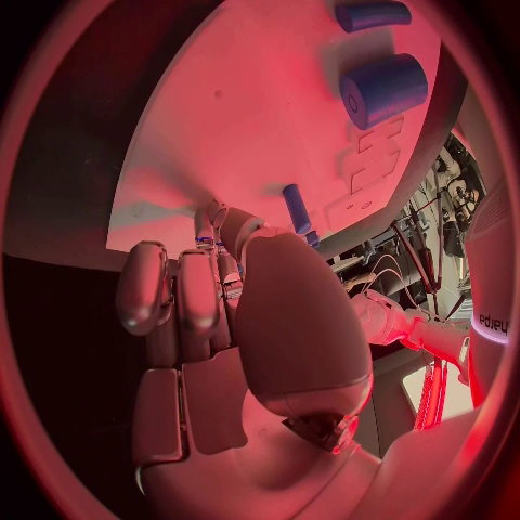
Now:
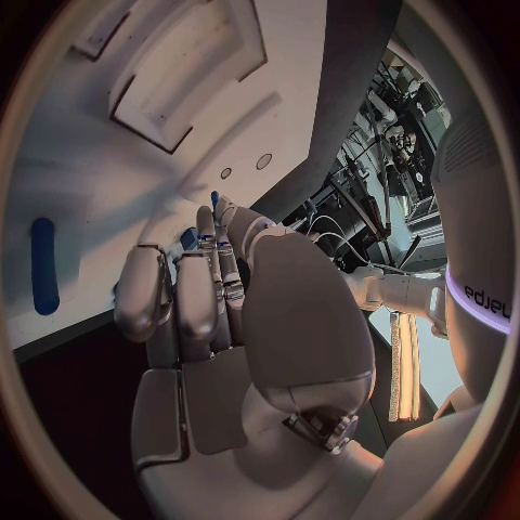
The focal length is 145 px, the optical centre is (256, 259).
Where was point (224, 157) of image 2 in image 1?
[354, 199]
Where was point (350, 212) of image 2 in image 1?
[408, 260]
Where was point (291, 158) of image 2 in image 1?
[377, 205]
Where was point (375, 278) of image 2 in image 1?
[420, 321]
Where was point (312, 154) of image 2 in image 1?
[389, 203]
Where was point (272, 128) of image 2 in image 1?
[377, 189]
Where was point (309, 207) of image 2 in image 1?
[368, 247]
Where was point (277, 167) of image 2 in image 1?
[368, 209]
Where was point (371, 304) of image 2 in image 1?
[412, 343]
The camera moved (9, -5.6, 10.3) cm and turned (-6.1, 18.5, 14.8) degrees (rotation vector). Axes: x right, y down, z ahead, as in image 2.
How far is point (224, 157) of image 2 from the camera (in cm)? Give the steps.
Match in image 1: (354, 199)
Lens distortion: too large to triangulate
Depth: about 11.3 cm
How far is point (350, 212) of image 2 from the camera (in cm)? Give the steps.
Match in image 1: (408, 260)
Lens distortion: too large to triangulate
Depth: about 124.2 cm
